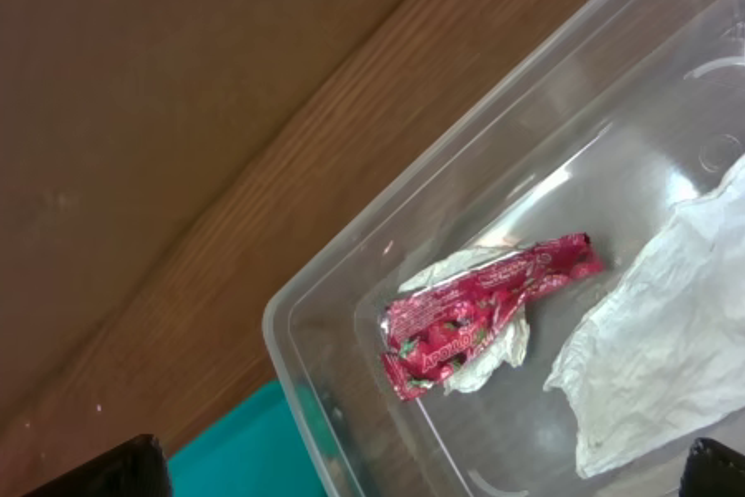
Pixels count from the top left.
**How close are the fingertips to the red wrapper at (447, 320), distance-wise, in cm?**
roughly 22.2cm

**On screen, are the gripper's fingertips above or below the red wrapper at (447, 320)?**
below

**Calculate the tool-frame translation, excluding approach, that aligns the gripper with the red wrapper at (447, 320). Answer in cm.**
1.4cm to the right; 8.7cm down

